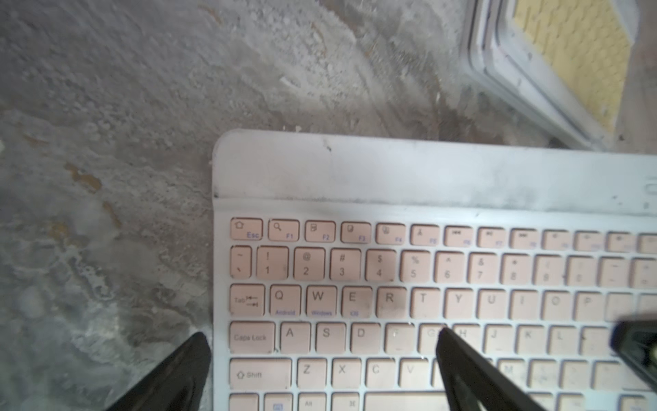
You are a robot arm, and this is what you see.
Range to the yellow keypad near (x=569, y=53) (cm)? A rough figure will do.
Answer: 18 cm
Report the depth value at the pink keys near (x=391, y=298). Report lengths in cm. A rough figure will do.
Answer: 11 cm
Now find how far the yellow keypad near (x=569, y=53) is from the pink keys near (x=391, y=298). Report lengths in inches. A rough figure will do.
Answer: 9 in
